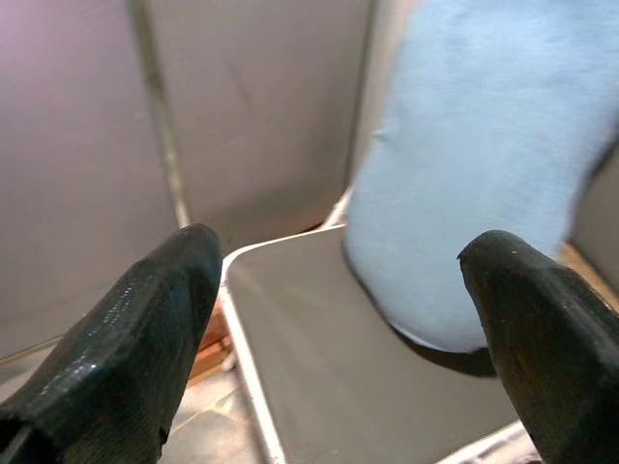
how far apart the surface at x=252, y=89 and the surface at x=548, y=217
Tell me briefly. 48.0 cm or so.
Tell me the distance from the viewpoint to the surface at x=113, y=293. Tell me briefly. Looks like 6.7 cm.
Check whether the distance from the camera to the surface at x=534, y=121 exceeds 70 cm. no
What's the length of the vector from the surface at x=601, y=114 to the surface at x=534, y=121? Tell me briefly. I get 4.8 cm.
